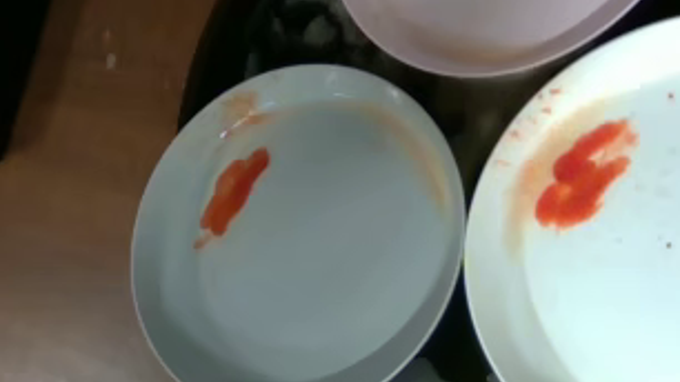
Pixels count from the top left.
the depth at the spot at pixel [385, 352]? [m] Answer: 0.35 metres.
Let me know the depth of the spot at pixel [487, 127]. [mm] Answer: 360 millimetres.
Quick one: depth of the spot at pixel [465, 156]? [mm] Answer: 362 millimetres.
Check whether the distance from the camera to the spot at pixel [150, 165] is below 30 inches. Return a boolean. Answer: True
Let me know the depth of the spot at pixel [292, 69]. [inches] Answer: 16 inches.
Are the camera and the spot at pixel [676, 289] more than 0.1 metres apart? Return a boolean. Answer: True
